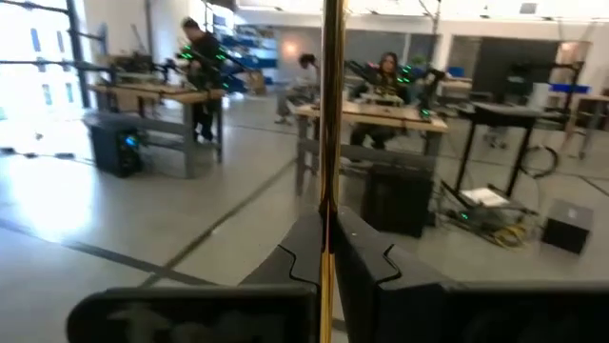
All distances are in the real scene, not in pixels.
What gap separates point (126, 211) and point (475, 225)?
2.839 metres

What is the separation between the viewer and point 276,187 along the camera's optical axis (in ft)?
10.098

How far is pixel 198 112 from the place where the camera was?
10.957ft

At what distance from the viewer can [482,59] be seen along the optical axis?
2374 mm

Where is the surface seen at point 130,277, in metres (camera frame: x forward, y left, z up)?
(1.783, 1.003, -0.626)

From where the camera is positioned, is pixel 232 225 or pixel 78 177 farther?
pixel 78 177

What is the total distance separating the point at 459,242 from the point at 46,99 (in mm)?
5265

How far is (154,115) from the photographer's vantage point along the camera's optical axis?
3383 millimetres

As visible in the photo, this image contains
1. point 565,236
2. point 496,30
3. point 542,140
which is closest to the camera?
point 565,236

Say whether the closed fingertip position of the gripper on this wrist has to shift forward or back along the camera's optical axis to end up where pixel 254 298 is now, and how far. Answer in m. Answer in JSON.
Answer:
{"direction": "back", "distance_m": 0.075}

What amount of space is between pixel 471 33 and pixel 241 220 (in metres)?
4.109

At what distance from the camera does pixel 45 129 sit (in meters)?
4.202

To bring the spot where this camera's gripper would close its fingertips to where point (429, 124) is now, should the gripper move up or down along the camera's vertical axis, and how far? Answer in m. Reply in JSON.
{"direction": "up", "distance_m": 0.356}

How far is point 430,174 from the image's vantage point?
7.293 feet

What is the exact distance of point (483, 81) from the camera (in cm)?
241.9

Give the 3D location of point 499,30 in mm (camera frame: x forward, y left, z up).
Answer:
(4181, -2679, 1900)

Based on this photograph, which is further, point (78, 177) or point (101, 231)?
point (78, 177)

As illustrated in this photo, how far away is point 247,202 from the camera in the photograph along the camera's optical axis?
2.742m

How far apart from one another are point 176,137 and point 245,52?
2650 millimetres

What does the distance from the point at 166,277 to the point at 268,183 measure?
1.509 meters

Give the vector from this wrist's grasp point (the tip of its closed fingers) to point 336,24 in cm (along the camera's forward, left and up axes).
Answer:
(-2.1, 0.1, 6.0)

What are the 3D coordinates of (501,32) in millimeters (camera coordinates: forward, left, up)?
(4177, -2716, 1873)

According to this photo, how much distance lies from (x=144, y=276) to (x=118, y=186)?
1.483 meters

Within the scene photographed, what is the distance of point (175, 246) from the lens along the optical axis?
6.852ft

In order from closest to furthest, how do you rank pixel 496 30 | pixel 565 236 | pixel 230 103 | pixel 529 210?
pixel 565 236, pixel 529 210, pixel 496 30, pixel 230 103

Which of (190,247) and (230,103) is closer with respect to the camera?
(190,247)

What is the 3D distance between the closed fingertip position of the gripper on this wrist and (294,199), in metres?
2.752
